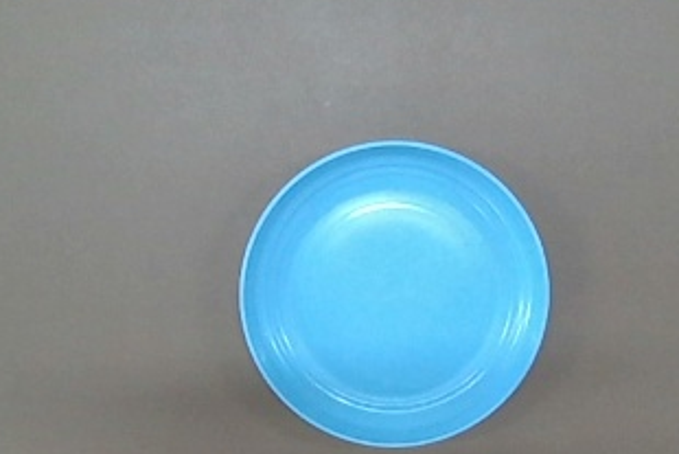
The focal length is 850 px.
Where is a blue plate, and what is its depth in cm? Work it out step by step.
Pixel: (397, 275)
Edges: (242, 293), (548, 293)
Apparent span = 548 - 242 = 306 px
Real span ≈ 19.7 cm
Depth = focal length × real span / apparent span = 850 × 19.7 / 306 = 54.7 cm
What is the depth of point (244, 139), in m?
0.55
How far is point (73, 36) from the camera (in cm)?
54.0
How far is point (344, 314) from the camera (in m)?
0.56
